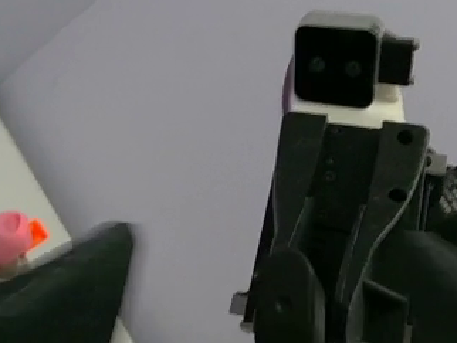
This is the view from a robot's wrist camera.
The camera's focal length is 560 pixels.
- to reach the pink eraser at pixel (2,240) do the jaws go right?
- no
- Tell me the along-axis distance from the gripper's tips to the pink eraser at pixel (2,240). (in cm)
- 19.2 cm
